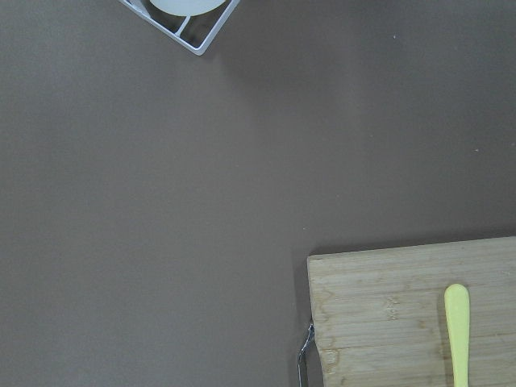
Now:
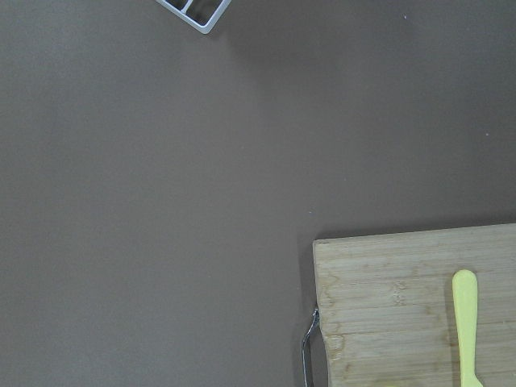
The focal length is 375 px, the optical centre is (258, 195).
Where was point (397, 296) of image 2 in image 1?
[390, 310]
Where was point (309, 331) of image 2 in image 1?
[304, 346]
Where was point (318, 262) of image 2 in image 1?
[313, 278]
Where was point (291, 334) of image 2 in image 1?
[287, 349]
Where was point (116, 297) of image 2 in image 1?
[114, 314]
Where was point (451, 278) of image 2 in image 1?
[443, 292]
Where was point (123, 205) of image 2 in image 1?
[121, 223]
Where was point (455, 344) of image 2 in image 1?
[448, 357]
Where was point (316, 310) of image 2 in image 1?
[311, 324]
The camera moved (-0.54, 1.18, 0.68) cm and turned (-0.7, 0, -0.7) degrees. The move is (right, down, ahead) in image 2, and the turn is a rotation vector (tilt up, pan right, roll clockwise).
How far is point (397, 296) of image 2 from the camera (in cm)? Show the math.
In image 1: (390, 310)
Lens distortion: small
Corrected for the turn = (390, 310) rotated by (0.7, 0, 0.7) degrees = (388, 307)
Shift in y = 307 - 296 = 11 px
Pixels from centre = 307 - 195 = 112 px
Depth = (focal length · move down - pixels from centre · move ahead) / shift = (375 · 1.18 - 112 · 0.68) / 11 = (442.5 - 76.16) / 11 = 366.34 / 11 = 33.3 cm
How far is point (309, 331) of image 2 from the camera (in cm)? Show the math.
In image 1: (304, 346)
Lens distortion: small
Corrected for the turn = (304, 346) rotated by (0.7, 0, 0.7) degrees = (302, 341)
Shift in y = 341 - 331 = 10 px
Pixels from centre = 341 - 195 = 146 px
Depth = (focal length · move down - pixels from centre · move ahead) / shift = (375 · 1.18 - 146 · 0.68) / 10 = (442.5 - 99.28) / 10 = 343.22 / 10 = 34.3 cm
